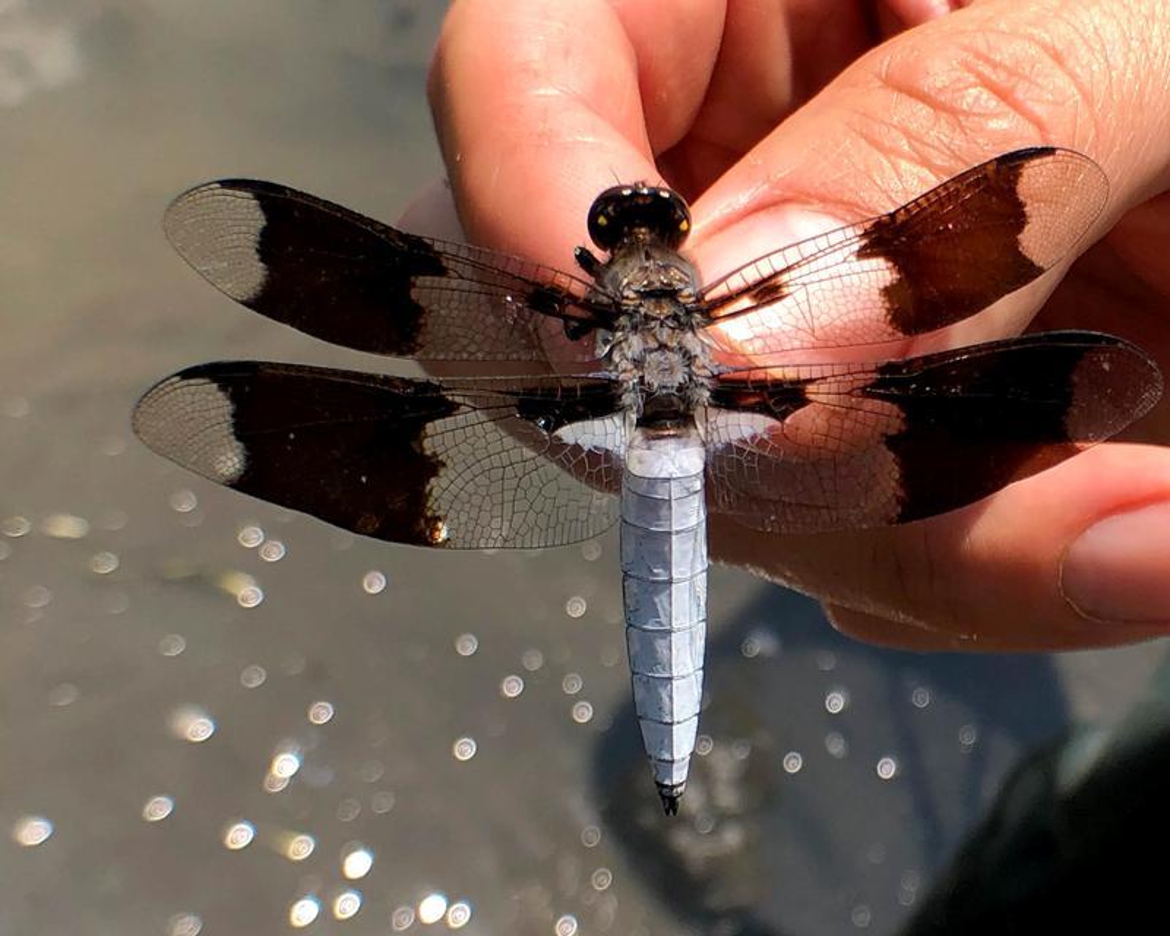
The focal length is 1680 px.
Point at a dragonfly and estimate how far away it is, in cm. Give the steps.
Position in the image: (645, 388)
Edges: (141, 402), (1157, 373)
Size in the image = sqrt((1157 - 141)^2 + (402 - 373)^2) = 1016 px
Real size ≈ 6.9 cm
Distance from the camera = focal length * real size / size in the image = 1680 * 6.9 / 1016 = 11.4 cm
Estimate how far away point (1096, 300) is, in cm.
15.9
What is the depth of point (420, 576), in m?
0.168
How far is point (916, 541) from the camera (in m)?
0.125
